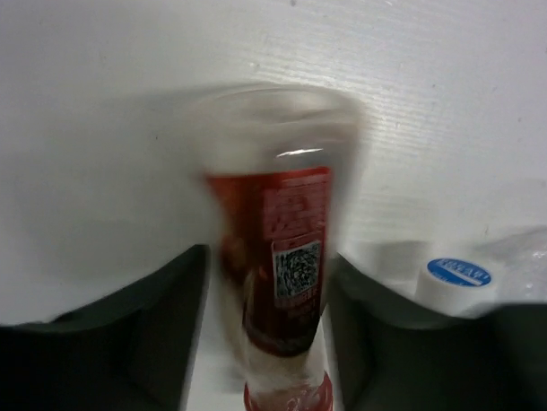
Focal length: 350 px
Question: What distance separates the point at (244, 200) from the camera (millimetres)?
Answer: 118

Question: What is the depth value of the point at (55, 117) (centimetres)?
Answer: 12.6

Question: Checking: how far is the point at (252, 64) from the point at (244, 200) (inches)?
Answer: 2.2

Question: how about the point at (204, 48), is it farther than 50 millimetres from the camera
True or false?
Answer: True.

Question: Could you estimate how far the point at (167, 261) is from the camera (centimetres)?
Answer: 15.0

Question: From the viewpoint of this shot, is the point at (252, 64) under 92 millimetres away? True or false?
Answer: False.

